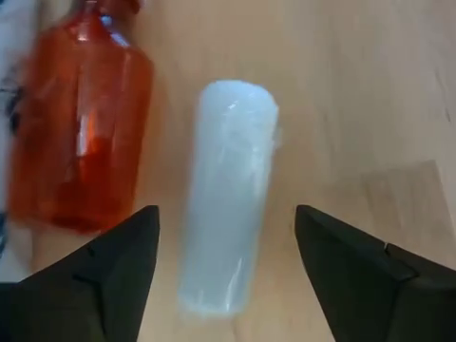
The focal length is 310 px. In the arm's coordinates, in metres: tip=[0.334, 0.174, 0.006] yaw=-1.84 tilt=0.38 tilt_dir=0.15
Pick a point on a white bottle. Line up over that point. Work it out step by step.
White bottle: at (226, 190)
Going straight down, the gripper lands at: (236, 224)
Error right in the picture: about -0.003 m
Error up in the picture: about 0.013 m
Picture right, in the arm's axes = (cos(yaw), sin(yaw)) = (cos(-1.84), sin(-1.84)) = (-0.266, -0.964)
Picture up, in the arm's axes = (-sin(yaw), cos(yaw)) = (0.964, -0.266)
Move = error right * picture right + error up * picture up = -0.003 * (-0.266, -0.964) + 0.013 * (0.964, -0.266) = (0.013, -0.001) m
New position = tip + move = (0.334, 0.174) + (0.013, -0.001) = (0.347, 0.173) m
Length of the move = sqrt(0.013^2 + (-0.001)^2) = 0.013 m
Lined up to begin with (within 0.02 m)? 0.013 < 0.02, so yes
